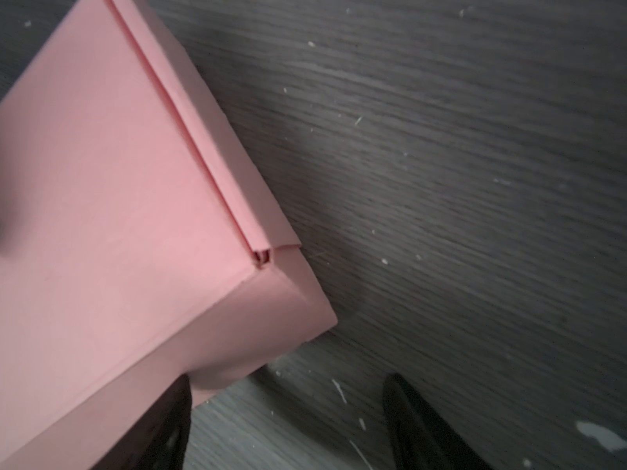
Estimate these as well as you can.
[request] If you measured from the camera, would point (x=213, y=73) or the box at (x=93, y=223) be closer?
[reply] the box at (x=93, y=223)
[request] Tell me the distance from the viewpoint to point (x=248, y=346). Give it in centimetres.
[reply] 8.8 cm
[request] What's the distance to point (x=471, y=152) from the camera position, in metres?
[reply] 0.096 m
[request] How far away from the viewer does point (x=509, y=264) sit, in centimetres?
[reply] 9.3 cm
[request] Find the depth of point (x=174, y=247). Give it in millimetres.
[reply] 73 mm
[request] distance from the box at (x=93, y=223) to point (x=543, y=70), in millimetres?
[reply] 152 mm
